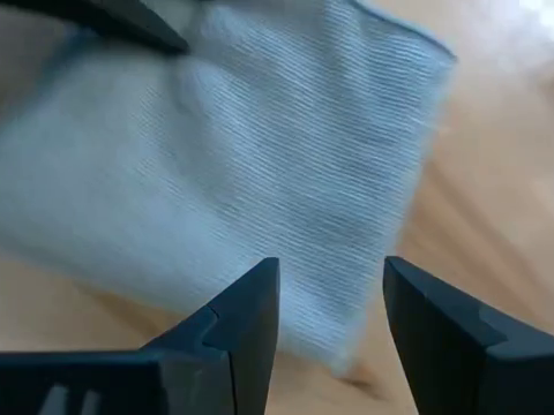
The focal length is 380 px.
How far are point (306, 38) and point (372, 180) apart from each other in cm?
7.2

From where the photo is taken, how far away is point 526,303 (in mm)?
189

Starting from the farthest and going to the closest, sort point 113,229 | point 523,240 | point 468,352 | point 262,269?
point 523,240 → point 113,229 → point 262,269 → point 468,352

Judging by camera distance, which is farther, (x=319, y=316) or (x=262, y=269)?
(x=319, y=316)

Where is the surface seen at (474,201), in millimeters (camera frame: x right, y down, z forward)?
(102, -3, 187)

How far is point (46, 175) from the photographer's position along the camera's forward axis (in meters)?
0.15

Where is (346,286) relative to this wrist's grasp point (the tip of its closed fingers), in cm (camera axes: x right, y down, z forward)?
(1.3, 1.5, 5.2)

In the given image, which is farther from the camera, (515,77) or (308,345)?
(515,77)

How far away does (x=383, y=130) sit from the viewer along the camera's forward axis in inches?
6.62

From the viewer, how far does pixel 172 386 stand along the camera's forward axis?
0.124 feet

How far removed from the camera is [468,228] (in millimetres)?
185

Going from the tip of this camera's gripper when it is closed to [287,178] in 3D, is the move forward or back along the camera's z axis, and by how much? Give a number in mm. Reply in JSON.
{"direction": "forward", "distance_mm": 54}

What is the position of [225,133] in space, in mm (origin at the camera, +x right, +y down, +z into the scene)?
(-22, -32, 161)

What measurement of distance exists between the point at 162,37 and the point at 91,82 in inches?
1.33

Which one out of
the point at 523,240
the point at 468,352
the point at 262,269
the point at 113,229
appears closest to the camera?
the point at 468,352

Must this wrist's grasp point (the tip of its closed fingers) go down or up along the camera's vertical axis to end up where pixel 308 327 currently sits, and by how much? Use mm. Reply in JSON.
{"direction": "down", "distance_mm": 30}

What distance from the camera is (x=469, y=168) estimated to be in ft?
0.61

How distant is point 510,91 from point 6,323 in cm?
25.5

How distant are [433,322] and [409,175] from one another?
105 mm

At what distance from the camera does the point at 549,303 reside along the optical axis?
0.19m

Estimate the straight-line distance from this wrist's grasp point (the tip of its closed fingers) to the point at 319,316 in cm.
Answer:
5.3

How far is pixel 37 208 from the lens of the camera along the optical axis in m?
0.15

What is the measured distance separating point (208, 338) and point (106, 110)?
0.412ft

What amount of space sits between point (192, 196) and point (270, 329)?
86 mm

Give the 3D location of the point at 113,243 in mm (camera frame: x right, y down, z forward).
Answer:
(-63, 14, 148)

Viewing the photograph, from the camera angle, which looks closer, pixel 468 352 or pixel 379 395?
pixel 468 352

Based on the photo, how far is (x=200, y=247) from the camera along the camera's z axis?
153 mm
